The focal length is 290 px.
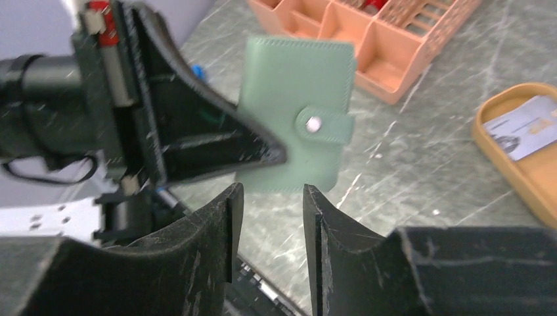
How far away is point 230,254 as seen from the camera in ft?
0.378

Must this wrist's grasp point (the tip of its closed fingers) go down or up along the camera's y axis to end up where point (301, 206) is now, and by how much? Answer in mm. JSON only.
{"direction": "down", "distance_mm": 61}

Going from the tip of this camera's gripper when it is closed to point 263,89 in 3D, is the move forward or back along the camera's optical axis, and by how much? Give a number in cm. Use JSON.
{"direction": "forward", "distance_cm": 3.1}

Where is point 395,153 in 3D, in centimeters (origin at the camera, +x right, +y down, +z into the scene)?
(17.3, -0.5, 43.8)

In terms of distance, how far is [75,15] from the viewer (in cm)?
12.5

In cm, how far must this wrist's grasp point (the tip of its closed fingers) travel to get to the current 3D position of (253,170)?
5.1

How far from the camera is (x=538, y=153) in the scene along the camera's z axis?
370 millimetres

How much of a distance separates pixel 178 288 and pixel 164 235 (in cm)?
2.6

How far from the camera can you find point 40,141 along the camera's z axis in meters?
0.151

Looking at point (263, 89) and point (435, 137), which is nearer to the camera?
point (263, 89)

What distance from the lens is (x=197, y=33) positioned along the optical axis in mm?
662

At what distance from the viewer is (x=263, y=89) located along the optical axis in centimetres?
18.0

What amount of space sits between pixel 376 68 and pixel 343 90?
0.334 meters

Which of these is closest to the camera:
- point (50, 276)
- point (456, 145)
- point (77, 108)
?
point (50, 276)

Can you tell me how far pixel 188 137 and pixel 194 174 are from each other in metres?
0.023

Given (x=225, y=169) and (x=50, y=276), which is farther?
(x=225, y=169)

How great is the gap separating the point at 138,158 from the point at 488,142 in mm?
406

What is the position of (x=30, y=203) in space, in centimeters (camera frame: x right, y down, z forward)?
(-53.5, 9.8, 59.5)

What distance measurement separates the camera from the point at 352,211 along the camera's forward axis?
1.418 ft

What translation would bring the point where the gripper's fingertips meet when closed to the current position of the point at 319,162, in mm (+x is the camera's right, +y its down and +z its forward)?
(32, -14, 56)

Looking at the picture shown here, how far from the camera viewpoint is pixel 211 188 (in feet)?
1.719

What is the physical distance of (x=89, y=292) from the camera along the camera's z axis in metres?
0.038

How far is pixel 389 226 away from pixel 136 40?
0.385m

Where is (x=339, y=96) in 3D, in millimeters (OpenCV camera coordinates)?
(38, -40, 191)

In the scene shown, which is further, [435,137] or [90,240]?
[435,137]

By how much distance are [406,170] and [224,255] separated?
381mm

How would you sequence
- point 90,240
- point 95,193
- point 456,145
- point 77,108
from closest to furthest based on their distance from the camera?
point 77,108
point 90,240
point 456,145
point 95,193
